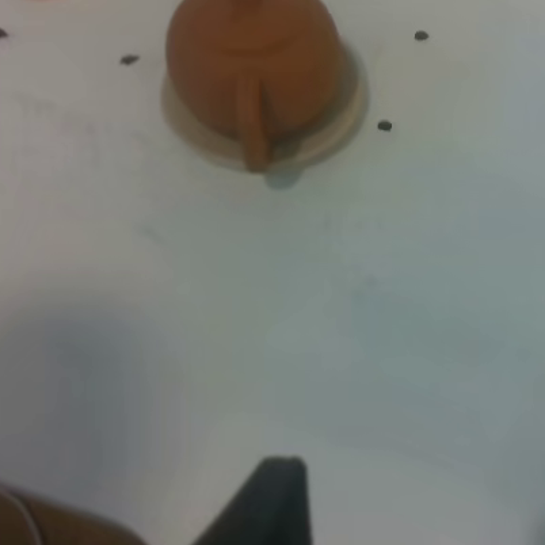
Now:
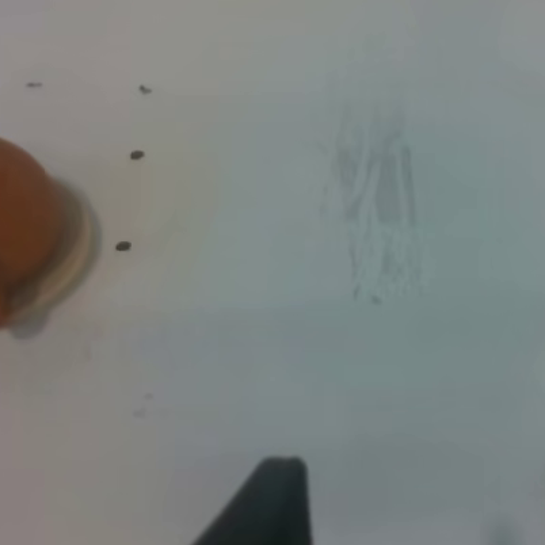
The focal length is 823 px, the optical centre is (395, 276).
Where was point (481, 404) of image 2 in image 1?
out of view
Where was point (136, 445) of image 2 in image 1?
[348, 322]
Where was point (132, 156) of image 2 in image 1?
[416, 36]
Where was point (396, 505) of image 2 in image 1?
out of view
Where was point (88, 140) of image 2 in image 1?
[381, 9]
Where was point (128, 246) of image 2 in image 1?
[389, 126]
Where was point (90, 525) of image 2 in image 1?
[290, 381]
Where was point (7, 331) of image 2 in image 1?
[263, 177]
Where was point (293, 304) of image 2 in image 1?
[532, 234]
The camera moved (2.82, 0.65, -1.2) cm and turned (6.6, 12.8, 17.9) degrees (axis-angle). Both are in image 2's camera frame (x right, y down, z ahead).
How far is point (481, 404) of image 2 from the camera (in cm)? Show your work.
Match in image 1: out of view, so can't triangulate
Depth by eye ≈ 40.3 cm
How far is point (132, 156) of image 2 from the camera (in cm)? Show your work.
Match in image 1: (416, 36)
Lens distortion: small
With the camera's turn undone = (416, 36) rotated by (-6.6, -12.8, -17.9) degrees = (174, 163)
Shift in x = 174 − 132 = 42 px
Pixels from centre = 174 − 395 = -221 px
Depth = (focal length × move right − pixels from centre × move ahead) / shift = (823 × 2.82 − (-221) × (-1.2)) / 42 = (2320.86 − 265.2) / 42 = 2055.66 / 42 = 48.9 cm
